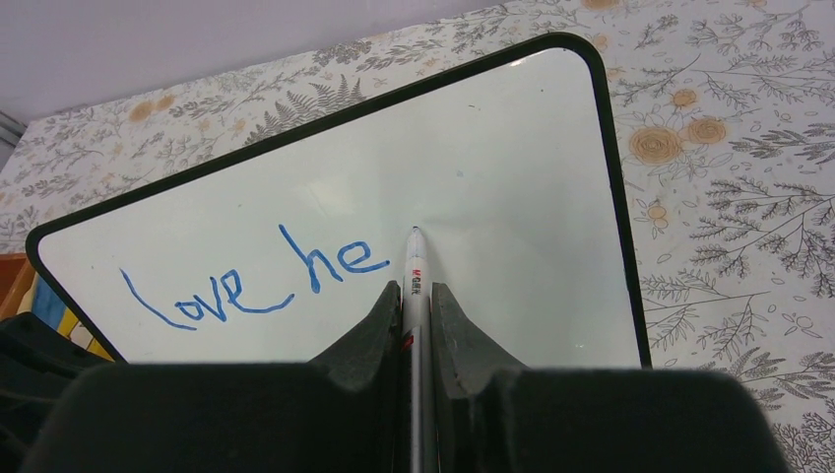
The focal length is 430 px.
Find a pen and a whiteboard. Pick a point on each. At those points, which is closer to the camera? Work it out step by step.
Pen: at (416, 448), depth ≈ 9.1 cm
Whiteboard: at (468, 157), depth ≈ 18.9 cm
Depths: 9.1 < 18.9
Closer: pen
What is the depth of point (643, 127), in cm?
36.5
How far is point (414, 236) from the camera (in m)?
0.198
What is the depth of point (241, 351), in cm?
24.6
